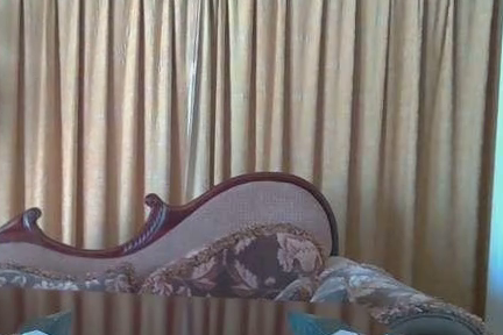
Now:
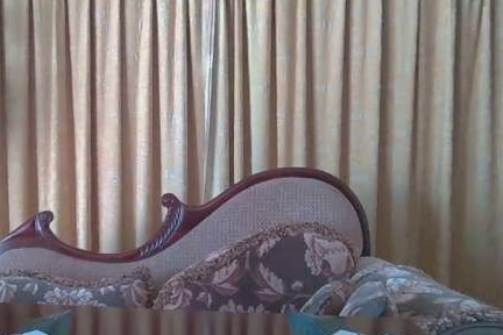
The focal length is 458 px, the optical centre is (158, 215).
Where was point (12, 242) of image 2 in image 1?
[0, 237]
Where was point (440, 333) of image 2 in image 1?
[391, 322]
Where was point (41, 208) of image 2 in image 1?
[28, 205]
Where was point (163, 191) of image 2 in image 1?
[146, 191]
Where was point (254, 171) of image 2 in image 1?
[233, 174]
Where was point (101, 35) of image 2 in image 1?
[90, 40]
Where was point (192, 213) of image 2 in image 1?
[174, 212]
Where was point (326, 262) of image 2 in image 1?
[297, 260]
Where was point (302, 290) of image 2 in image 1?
[274, 285]
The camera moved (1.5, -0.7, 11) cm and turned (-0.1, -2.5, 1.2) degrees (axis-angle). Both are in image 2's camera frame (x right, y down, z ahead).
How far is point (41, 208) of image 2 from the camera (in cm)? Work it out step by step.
Same point in image 1: (28, 205)
Lens distortion: small
Corrected for the turn = (28, 205) rotated by (0.1, 2.5, -1.2) degrees = (49, 207)
Shift in x = 49 - 41 = 8 px, too small to triangulate
Depth ≈ 259.8 cm
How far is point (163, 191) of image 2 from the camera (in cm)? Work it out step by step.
Same point in image 1: (146, 191)
Lens distortion: small
Corrected for the turn = (146, 191) rotated by (0.1, 2.5, -1.2) degrees = (165, 190)
Shift in x = 165 - 163 = 2 px, too small to triangulate
Depth ≈ 245.8 cm
